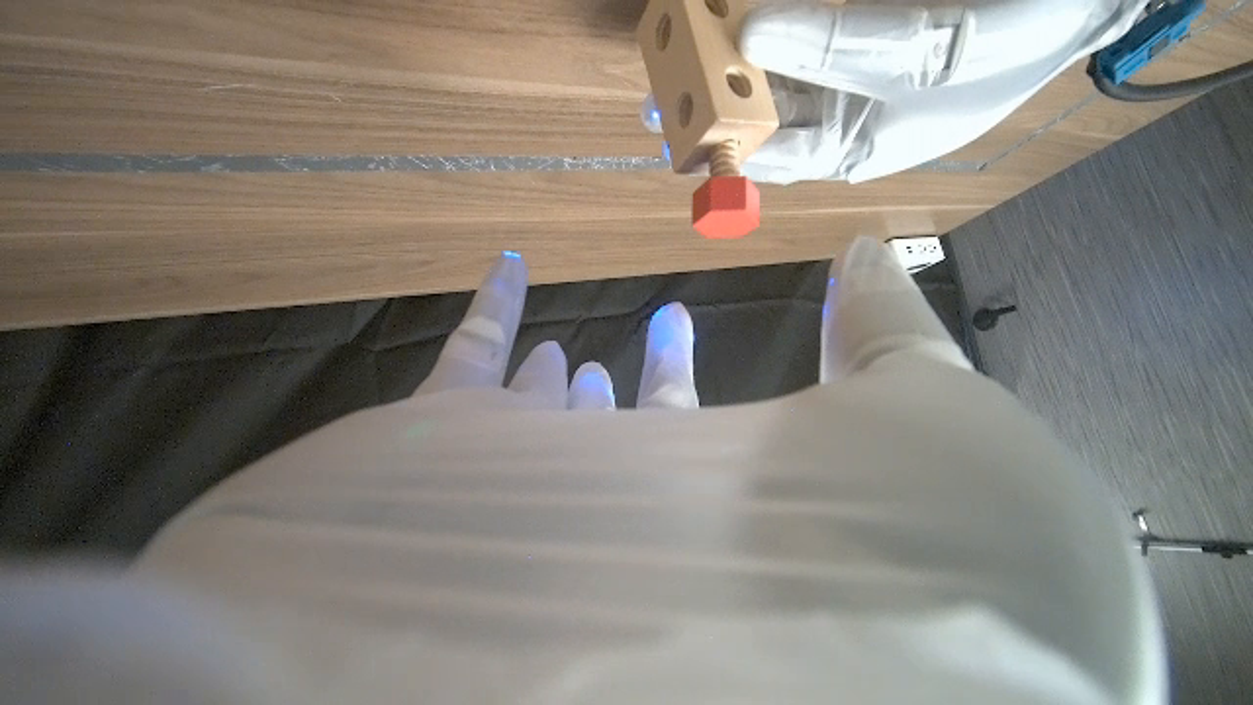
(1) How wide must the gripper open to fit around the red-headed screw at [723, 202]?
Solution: Close to 2.1 centimetres.
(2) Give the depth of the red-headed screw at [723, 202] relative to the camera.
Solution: Its depth is about 16.0 centimetres.
